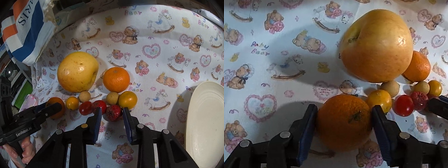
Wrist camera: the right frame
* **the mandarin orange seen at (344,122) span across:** 0.04 meters
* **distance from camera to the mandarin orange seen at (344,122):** 0.10 meters
